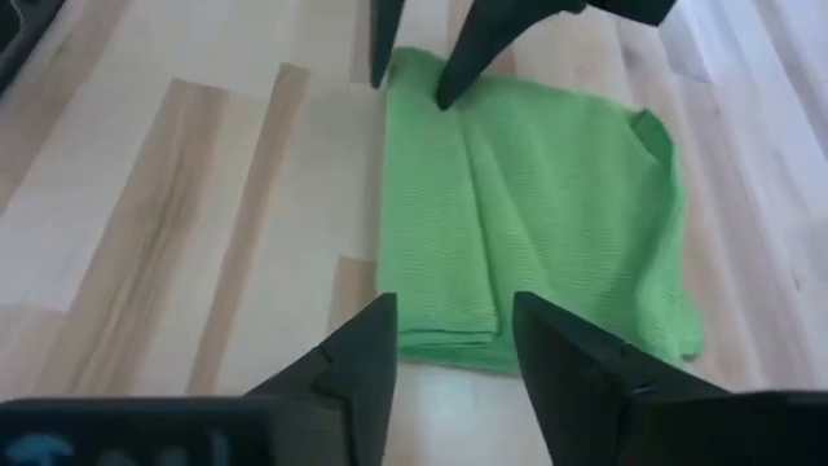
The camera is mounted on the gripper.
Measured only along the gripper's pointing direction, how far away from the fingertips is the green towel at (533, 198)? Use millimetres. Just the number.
110

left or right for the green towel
right

